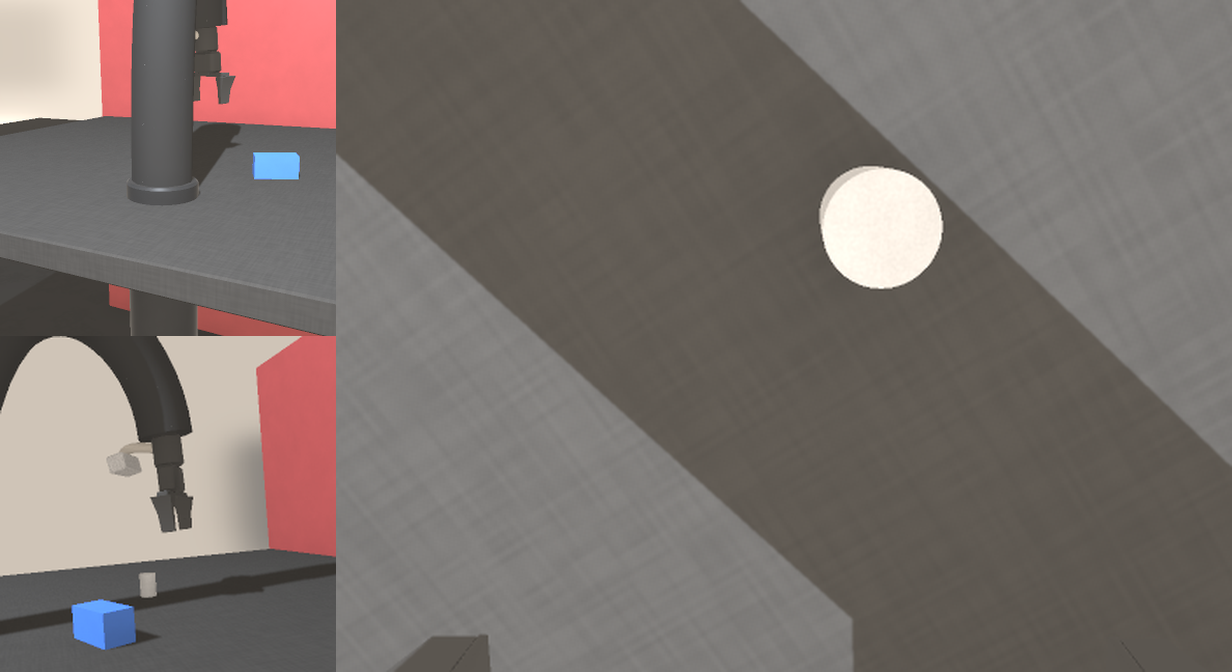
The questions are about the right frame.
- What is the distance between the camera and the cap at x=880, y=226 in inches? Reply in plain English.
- From the look of it, the cap at x=880, y=226 is 5.5 inches from the camera.
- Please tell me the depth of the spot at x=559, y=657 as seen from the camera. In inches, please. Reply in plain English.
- The spot at x=559, y=657 sits 7.9 inches from the camera.
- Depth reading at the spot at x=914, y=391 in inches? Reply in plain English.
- Relative to the camera, the spot at x=914, y=391 sits at a depth of 7.1 inches.
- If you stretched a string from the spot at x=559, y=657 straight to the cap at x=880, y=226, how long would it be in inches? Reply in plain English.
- The spot at x=559, y=657 and the cap at x=880, y=226 are 5.7 inches apart.
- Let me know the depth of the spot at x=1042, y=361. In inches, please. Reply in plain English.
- Looking through the camera, the spot at x=1042, y=361 is about 7.0 inches away.
